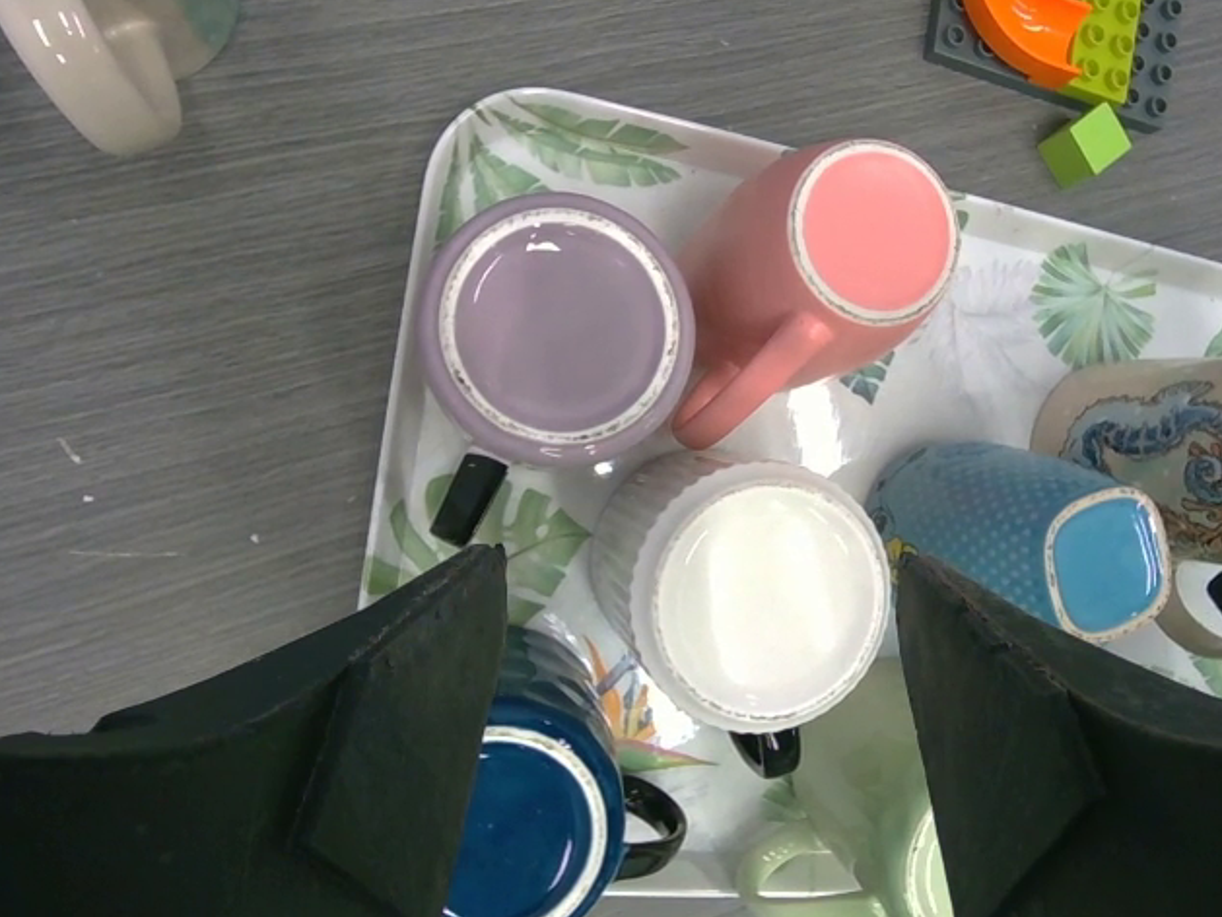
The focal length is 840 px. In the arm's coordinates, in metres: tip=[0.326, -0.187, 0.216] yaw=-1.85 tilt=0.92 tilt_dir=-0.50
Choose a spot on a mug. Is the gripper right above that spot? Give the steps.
Mug: pixel (556, 325)
Going straight down, the gripper lands at: (569, 515)
Error right in the image ≈ -0.014 m
Error up in the image ≈ 0.059 m
Image right, in the arm's axes = (cos(yaw), sin(yaw)) = (cos(-1.85), sin(-1.85)) = (-0.276, -0.961)
Image up, in the arm's axes = (-sin(yaw), cos(yaw)) = (0.961, -0.276)
Move = error right * image right + error up * image up = -0.014 * (-0.276, -0.961) + 0.059 * (0.961, -0.276) = (0.061, -0.003) m
Target = tip + move = (0.326, -0.187) + (0.061, -0.003) = (0.387, -0.190) m
Length of the move = sqrt(0.061^2 + (-0.003)^2) = 0.061 m
Lined up (within 0.02 m)? 0.061 >= 0.02, so no
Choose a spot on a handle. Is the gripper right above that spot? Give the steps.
Handle: pixel (733, 389)
Going straight down, the gripper lands at: (569, 515)
Error right in the image ≈ 0.045 m
Error up in the image ≈ 0.044 m
Image right, in the arm's axes = (cos(yaw), sin(yaw)) = (cos(-1.85), sin(-1.85)) = (-0.276, -0.961)
Image up, in the arm's axes = (-sin(yaw), cos(yaw)) = (0.961, -0.276)
Move = error right * image right + error up * image up = 0.045 * (-0.276, -0.961) + 0.044 * (0.961, -0.276) = (0.030, -0.055) m
Target = tip + move = (0.326, -0.187) + (0.030, -0.055) = (0.356, -0.242) m
Length of the move = sqrt(0.030^2 + (-0.055)^2) = 0.063 m
Lined up (within 0.02 m)? 0.063 >= 0.02, so no
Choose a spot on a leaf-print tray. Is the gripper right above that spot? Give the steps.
Leaf-print tray: pixel (1075, 296)
Going straight down, the gripper lands at: (569, 515)
Error right in the image ≈ 0.237 m
Error up in the image ≈ 0.100 m
Image right, in the arm's axes = (cos(yaw), sin(yaw)) = (cos(-1.85), sin(-1.85)) = (-0.276, -0.961)
Image up, in the arm's axes = (-sin(yaw), cos(yaw)) = (0.961, -0.276)
Move = error right * image right + error up * image up = 0.237 * (-0.276, -0.961) + 0.100 * (0.961, -0.276) = (0.031, -0.255) m
Target = tip + move = (0.326, -0.187) + (0.031, -0.255) = (0.357, -0.442) m
Length of the move = sqrt(0.031^2 + (-0.255)^2) = 0.257 m
Lined up (within 0.02 m)? 0.257 >= 0.02, so no
